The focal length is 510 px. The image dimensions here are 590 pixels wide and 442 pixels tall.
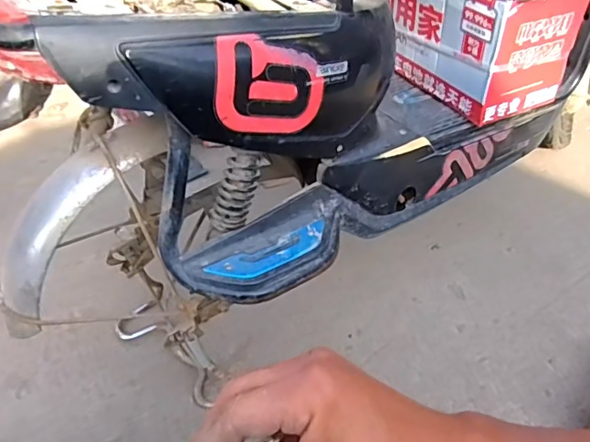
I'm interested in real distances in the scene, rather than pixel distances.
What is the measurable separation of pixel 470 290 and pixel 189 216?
0.547m

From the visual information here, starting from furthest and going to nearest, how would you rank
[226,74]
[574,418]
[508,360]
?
[508,360]
[574,418]
[226,74]

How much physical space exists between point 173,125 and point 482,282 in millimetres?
716

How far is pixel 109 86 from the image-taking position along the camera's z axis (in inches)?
17.52

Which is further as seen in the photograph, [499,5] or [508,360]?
[508,360]

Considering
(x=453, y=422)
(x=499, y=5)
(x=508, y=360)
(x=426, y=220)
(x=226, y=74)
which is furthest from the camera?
(x=426, y=220)

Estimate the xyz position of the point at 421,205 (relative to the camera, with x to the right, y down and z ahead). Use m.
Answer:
(0.202, -0.026, 0.802)

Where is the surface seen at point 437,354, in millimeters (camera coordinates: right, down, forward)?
(249, 231, 880)

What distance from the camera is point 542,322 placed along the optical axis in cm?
91.3

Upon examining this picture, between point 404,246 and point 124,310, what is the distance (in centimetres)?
53.6

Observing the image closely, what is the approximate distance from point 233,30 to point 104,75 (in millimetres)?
126

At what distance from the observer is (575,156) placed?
3.948ft

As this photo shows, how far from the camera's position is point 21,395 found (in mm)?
835

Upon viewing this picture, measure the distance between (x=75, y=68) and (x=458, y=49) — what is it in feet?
1.875

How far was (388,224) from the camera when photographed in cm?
77.4

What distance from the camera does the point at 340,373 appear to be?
0.258m

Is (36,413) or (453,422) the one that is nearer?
(453,422)

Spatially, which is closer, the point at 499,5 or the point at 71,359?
the point at 499,5

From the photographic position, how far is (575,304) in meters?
0.935

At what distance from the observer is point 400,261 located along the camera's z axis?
3.311 feet

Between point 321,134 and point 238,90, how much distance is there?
0.446 feet

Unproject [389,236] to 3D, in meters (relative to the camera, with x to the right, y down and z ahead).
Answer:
(0.194, 0.030, 1.034)

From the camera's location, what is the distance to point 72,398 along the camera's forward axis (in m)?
0.831
